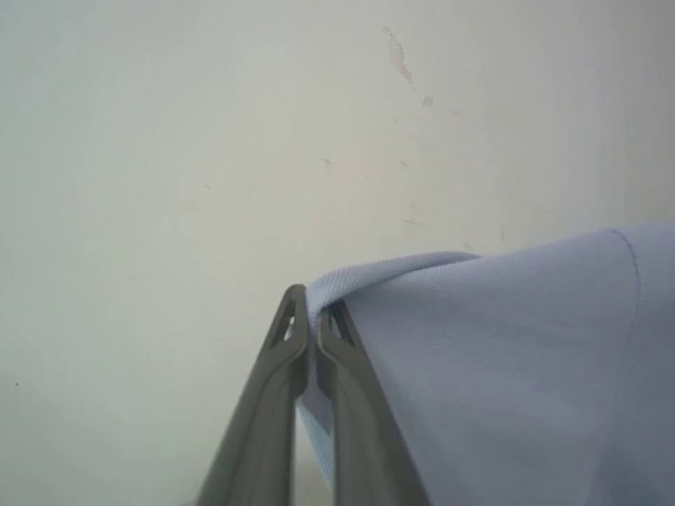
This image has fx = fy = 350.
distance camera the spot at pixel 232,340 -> 23.6 inches
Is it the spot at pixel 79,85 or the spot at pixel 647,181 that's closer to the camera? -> the spot at pixel 79,85
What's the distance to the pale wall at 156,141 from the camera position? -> 20.8 inches
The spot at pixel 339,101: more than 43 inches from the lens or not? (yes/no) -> no
